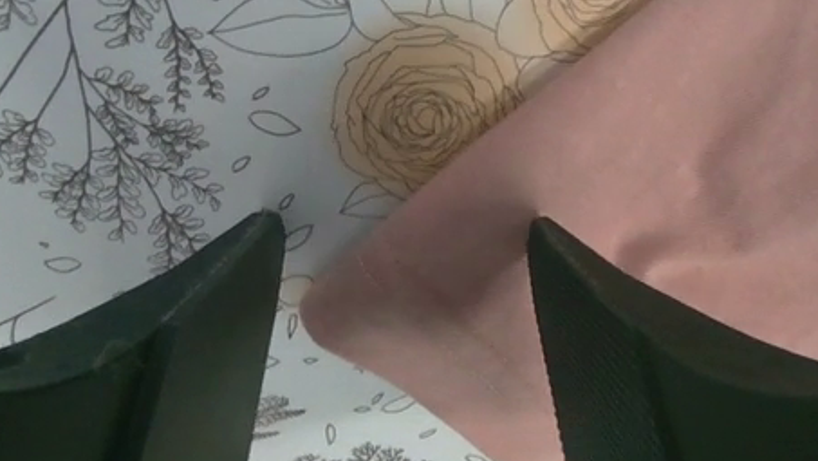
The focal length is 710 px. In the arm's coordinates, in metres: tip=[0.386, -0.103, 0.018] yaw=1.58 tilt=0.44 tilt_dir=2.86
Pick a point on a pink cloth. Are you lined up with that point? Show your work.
Pink cloth: pixel (775, 145)
Spot straight below the gripper: (398, 224)
Error right in the picture ~ 0.079 m
Error up in the picture ~ 0.016 m
Picture right, in the arm's axes = (cos(yaw), sin(yaw)) = (cos(1.58), sin(1.58)) = (-0.009, 1.000)
Picture up, in the arm's axes = (-sin(yaw), cos(yaw)) = (-1.000, -0.009)
Move = error right * picture right + error up * picture up = 0.079 * (-0.009, 1.000) + 0.016 * (-1.000, -0.009) = (-0.017, 0.079) m
Goal = tip + move = (0.386, -0.103) + (-0.017, 0.079) = (0.369, -0.024) m
Length of the move = sqrt((-0.017)**2 + 0.079**2) = 0.081 m
Lined up (within 0.02 m)? 0.081 >= 0.02, so no
